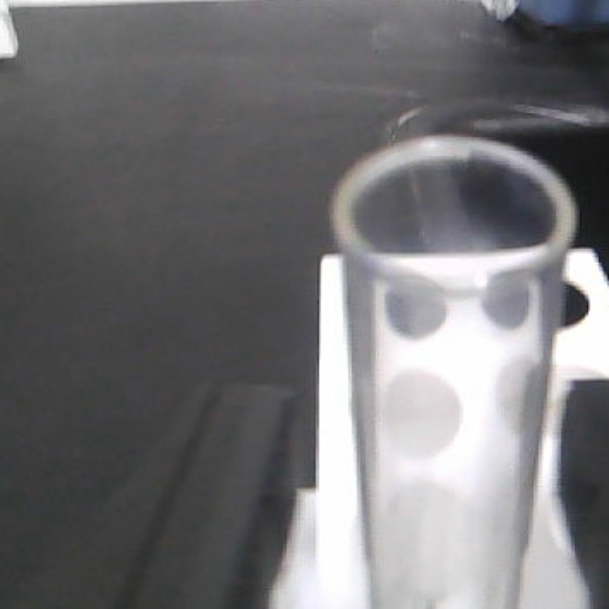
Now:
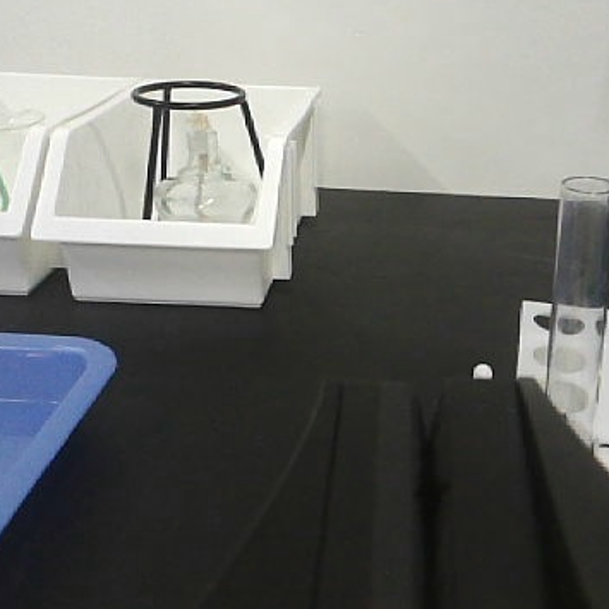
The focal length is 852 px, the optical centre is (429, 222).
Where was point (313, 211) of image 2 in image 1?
[9, 48]
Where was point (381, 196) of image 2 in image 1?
[119, 11]
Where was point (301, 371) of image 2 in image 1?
out of view
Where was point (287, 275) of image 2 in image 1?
out of view
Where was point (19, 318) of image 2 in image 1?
out of view
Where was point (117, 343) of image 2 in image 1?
out of view
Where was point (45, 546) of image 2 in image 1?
out of view
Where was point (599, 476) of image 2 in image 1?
on the gripper
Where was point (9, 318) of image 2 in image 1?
out of view
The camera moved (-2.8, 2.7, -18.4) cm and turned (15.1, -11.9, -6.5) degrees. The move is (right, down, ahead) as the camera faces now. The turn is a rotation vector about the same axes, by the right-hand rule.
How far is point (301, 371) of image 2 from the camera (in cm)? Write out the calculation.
Match in image 1: out of view, so can't triangulate
Depth by eye ≈ 50.5 cm
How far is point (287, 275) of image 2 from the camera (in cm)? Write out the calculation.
Match in image 1: out of view, so can't triangulate
Depth by eye ≈ 61.2 cm
